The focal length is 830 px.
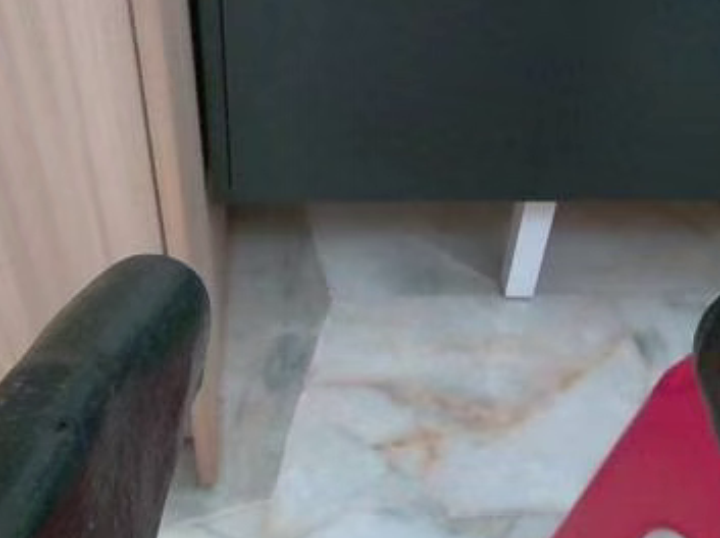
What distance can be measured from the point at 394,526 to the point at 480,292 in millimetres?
362

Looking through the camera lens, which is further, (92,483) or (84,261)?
(84,261)

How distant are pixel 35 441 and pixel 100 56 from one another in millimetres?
482

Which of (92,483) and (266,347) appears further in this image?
(266,347)

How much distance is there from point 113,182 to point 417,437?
45.1cm

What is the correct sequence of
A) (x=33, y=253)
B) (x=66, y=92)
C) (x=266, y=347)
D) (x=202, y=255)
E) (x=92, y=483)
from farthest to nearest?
(x=266, y=347)
(x=202, y=255)
(x=33, y=253)
(x=66, y=92)
(x=92, y=483)

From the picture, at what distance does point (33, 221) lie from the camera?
58.5cm

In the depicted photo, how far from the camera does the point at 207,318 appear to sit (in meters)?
0.107

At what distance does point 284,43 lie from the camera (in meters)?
0.699

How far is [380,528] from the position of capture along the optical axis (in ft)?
2.601

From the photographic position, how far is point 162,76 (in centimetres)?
52.1

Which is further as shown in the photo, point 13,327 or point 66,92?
point 13,327

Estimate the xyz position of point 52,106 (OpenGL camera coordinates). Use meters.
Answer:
(-0.192, 0.101, -0.527)

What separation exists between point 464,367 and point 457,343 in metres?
0.039

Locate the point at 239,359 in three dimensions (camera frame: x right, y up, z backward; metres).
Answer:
(-0.136, -0.103, -0.947)

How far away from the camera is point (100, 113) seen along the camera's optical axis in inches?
21.01

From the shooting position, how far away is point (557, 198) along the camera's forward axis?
82.9 cm

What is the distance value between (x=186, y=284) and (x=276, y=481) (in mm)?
760

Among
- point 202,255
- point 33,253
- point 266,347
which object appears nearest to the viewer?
point 33,253

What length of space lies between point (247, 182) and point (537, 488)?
42.2 centimetres

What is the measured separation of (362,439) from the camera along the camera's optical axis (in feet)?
2.861

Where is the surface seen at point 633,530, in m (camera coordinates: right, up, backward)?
(0.137, -0.132, -0.407)

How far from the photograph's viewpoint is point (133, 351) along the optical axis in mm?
80
